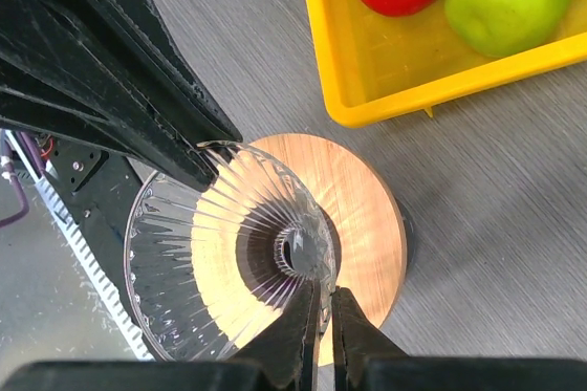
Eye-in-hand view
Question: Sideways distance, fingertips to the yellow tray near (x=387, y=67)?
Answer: That's 4.4 cm to the right.

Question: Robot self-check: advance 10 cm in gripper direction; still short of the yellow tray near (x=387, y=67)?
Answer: yep

